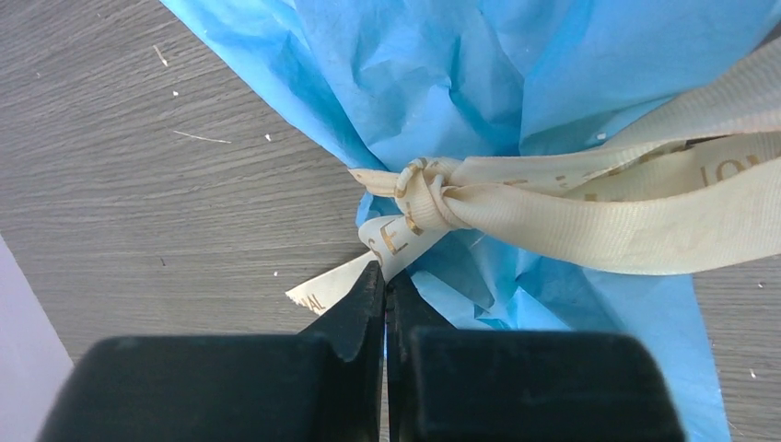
the blue paper @ (x=405, y=78) distance along gripper axis: 23 millimetres
